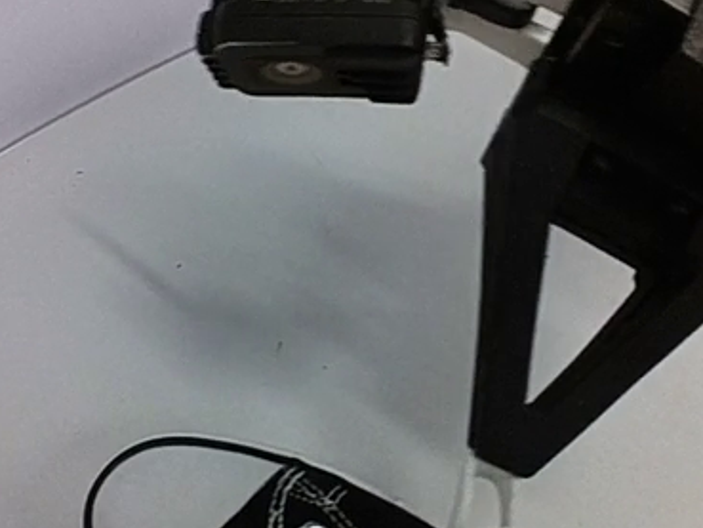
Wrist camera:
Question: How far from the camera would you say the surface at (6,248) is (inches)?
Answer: 14.3 in

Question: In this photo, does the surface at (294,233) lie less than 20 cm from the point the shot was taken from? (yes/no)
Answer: No

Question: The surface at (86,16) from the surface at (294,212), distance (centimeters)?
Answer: 32.8 cm

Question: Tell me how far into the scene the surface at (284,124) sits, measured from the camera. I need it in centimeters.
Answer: 43.3 cm

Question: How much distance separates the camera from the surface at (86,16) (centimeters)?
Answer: 52.1 cm

